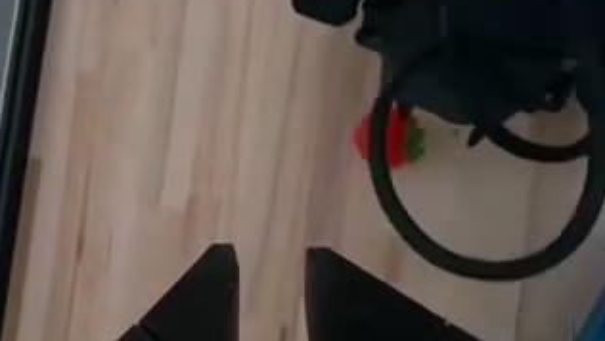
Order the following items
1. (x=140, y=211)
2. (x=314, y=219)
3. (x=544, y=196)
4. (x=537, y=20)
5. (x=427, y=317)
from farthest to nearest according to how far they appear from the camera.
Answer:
(x=140, y=211), (x=314, y=219), (x=544, y=196), (x=537, y=20), (x=427, y=317)

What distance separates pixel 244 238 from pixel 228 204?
0.028 meters

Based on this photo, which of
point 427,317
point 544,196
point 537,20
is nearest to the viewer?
point 427,317

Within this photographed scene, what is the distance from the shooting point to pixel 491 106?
27.2 centimetres

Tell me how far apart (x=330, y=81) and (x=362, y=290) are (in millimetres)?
368

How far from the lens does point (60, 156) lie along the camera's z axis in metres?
0.497

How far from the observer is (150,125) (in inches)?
18.87

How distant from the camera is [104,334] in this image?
1.535 feet

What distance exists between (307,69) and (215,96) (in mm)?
73

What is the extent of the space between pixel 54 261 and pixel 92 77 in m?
0.156

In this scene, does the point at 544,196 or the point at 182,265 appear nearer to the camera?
the point at 544,196

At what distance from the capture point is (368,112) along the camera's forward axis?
438 millimetres

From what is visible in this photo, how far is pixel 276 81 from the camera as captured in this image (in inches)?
18.01

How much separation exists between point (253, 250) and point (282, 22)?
0.554 ft

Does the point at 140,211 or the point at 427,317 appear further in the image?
the point at 140,211

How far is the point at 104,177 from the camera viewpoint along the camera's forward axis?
48.4 cm

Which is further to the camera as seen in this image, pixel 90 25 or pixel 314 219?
pixel 90 25

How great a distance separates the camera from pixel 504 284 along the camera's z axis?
1.329 ft

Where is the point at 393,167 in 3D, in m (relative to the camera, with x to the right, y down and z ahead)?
(0.059, -0.002, 0.427)

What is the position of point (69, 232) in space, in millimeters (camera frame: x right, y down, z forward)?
(-190, 51, 486)

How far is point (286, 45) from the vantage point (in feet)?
1.507

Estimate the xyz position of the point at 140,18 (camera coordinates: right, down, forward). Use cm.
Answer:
(-13.3, -12.4, 49.3)

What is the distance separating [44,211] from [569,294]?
1.273 ft
